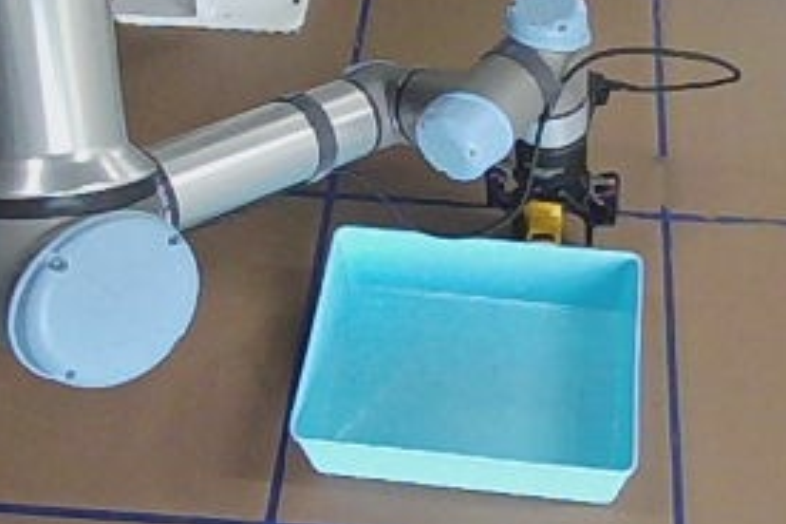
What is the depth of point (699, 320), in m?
1.16
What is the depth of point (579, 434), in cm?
107.2
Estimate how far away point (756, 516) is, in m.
1.03
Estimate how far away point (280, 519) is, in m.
1.03
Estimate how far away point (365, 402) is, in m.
1.09
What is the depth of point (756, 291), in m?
1.18
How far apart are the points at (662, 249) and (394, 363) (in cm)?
33.8
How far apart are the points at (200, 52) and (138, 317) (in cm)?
79.9
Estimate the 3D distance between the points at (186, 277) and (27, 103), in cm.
14.3
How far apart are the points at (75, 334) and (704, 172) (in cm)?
83.8
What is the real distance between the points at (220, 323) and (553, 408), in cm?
37.4
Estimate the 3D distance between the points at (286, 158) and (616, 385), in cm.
43.3
